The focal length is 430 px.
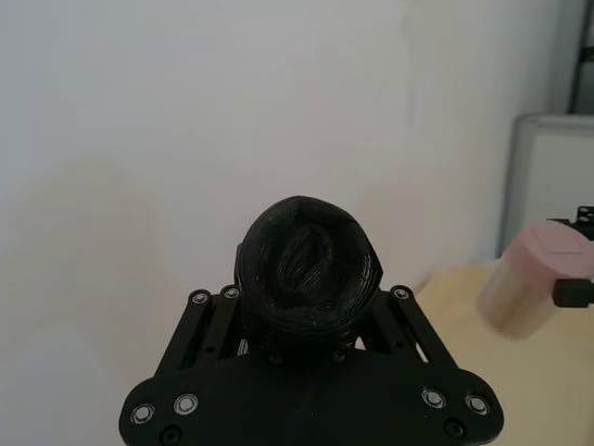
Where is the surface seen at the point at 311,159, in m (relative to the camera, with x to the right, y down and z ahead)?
(0.012, -0.054, 0.365)

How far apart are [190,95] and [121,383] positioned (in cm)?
17.9

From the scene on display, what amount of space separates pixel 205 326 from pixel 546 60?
1188 millimetres

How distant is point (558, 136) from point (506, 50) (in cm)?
31.6

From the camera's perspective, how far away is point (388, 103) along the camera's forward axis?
456 millimetres

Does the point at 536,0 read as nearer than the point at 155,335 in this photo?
No

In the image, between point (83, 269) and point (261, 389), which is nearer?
point (261, 389)

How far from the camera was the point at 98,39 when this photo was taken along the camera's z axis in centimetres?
20.2

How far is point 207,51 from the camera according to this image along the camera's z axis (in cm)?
25.4

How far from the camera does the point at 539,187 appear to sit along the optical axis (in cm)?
101.3

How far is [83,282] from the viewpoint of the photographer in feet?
0.723

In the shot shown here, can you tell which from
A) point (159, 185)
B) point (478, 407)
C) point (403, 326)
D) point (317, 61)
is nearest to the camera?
point (478, 407)

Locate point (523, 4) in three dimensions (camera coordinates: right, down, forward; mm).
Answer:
(417, -400, 779)

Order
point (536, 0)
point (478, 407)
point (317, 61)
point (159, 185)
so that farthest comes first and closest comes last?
point (536, 0) > point (317, 61) > point (159, 185) > point (478, 407)

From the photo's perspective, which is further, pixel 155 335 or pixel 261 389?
pixel 155 335

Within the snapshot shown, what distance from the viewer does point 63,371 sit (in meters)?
0.224

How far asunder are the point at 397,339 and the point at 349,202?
11.88 inches

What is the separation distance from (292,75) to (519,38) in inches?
26.84

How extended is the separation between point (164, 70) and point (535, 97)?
104.9 centimetres

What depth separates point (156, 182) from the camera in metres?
0.245

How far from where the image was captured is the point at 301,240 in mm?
133

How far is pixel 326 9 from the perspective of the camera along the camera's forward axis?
0.335 metres

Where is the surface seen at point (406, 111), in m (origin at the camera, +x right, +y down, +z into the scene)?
(0.127, -0.130, 0.497)
